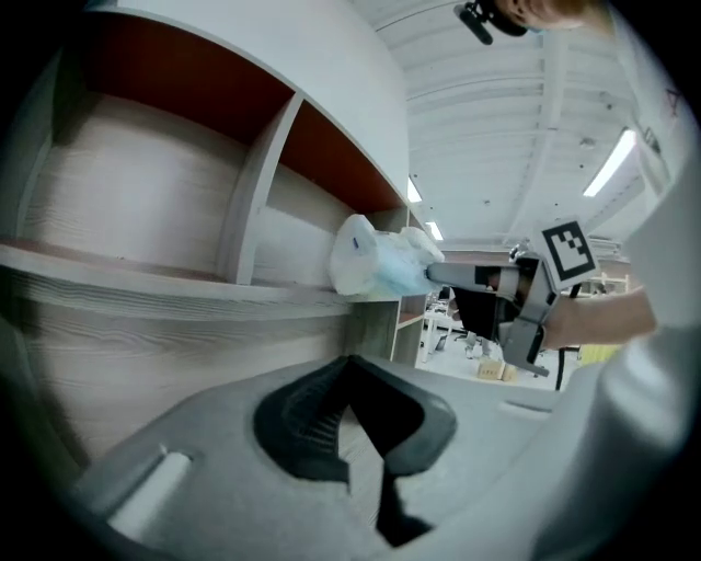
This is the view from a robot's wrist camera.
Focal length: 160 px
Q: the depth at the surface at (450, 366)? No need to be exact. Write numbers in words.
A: two hundred twenty-one centimetres
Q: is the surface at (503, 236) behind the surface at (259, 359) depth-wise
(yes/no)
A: yes
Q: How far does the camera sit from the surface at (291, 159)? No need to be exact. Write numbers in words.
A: twenty-three centimetres
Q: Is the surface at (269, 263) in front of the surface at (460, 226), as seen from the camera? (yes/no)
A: yes
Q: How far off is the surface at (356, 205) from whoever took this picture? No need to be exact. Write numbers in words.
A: thirty-eight centimetres
